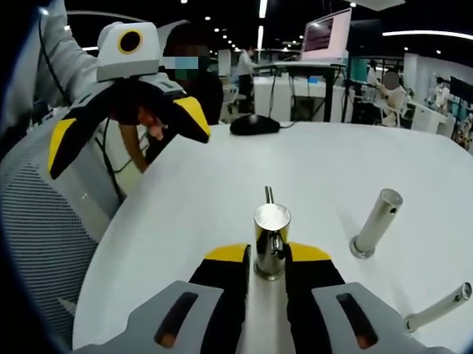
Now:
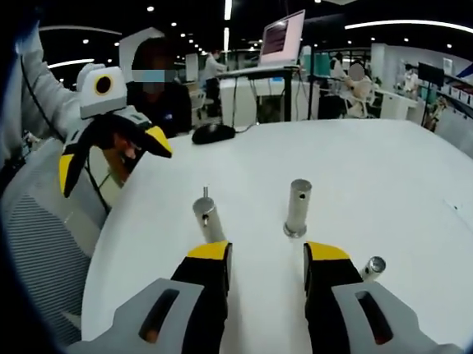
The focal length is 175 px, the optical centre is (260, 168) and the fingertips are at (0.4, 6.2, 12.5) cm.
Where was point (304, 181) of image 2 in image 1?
[394, 192]
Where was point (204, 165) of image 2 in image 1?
[244, 159]
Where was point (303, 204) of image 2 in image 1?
[388, 221]
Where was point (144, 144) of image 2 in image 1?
[172, 121]
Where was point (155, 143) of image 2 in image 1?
[187, 118]
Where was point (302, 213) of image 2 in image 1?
[382, 230]
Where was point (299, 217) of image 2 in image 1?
[376, 235]
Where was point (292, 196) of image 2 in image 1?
[376, 208]
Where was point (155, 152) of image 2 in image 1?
[188, 134]
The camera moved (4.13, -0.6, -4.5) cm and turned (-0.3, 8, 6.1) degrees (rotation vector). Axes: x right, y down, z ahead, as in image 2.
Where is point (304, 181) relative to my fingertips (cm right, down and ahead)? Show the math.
Same point in image 1: (394, 192)
Lens distortion: too large to triangulate
Estimated depth: about 15.8 cm
Right of the camera: about 4.1 cm
Down from the camera: about 1.3 cm
From the fingertips = (right, down, depth) - fingertips = (4.1, 1.3, 15.8) - (0.4, 6.2, 12.5) = (3.7, -4.9, 3.3) cm
Between the fingers? no
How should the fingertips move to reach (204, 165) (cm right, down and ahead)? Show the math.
Same point in image 1: (244, 159)
Lens distortion: too large to triangulate
Estimated depth: about 31.4 cm
Right of the camera: about -10.5 cm
Down from the camera: about -0.5 cm
From the fingertips = (right, down, depth) - fingertips = (-10.5, -0.5, 31.4) - (0.4, 6.2, 12.5) = (-10.9, -6.7, 18.9) cm
Between the fingers? no
